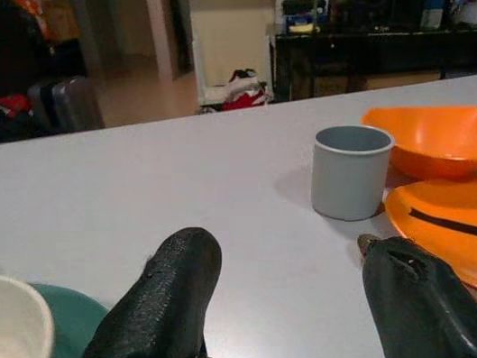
Q: A hand reaching in from which edge of the photo is more likely to knock the cup, right or left?
A: Right.
Q: If the camera panned right, would the cup's distance from the centre of the view grow?
A: No.
